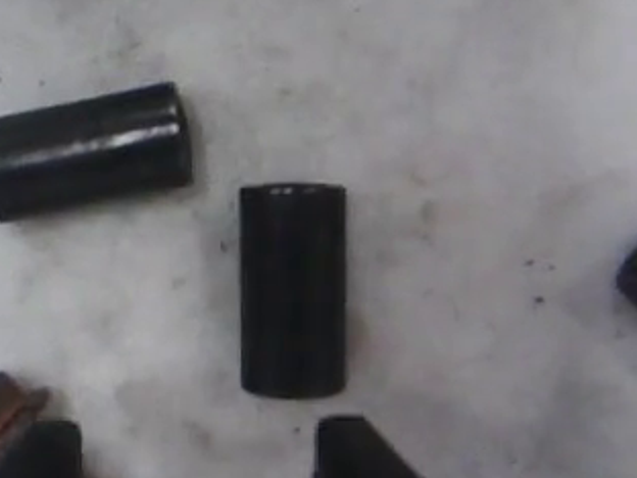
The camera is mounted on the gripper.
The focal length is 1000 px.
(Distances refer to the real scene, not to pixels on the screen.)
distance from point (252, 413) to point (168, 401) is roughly 1.5 cm
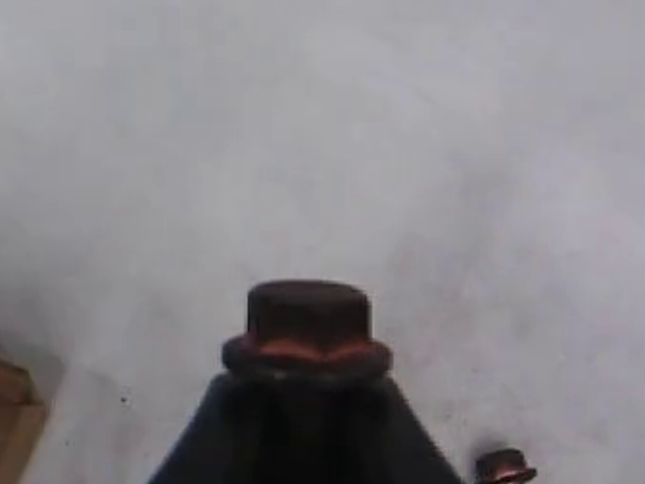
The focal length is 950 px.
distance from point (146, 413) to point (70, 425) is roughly 2.3 cm
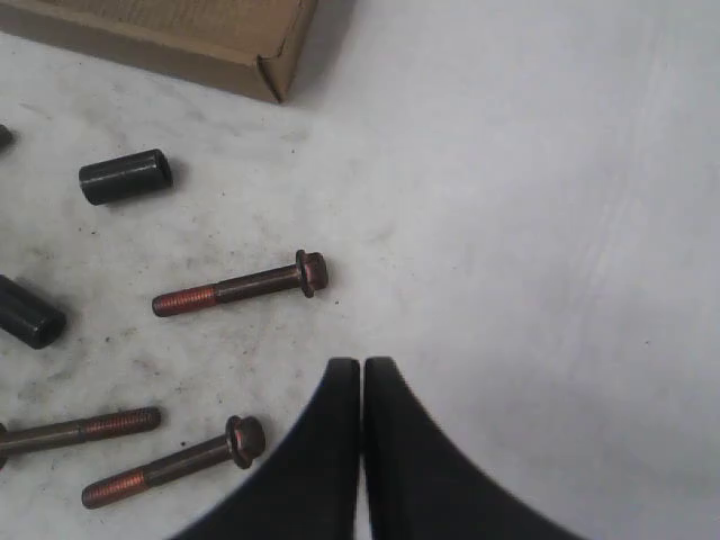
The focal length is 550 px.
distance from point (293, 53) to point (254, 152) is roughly 4.6 cm
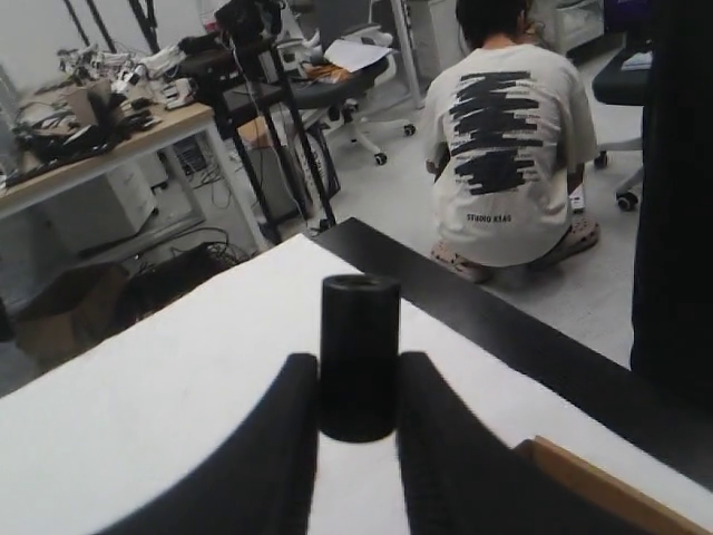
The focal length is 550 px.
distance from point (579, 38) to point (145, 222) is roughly 264.9 cm
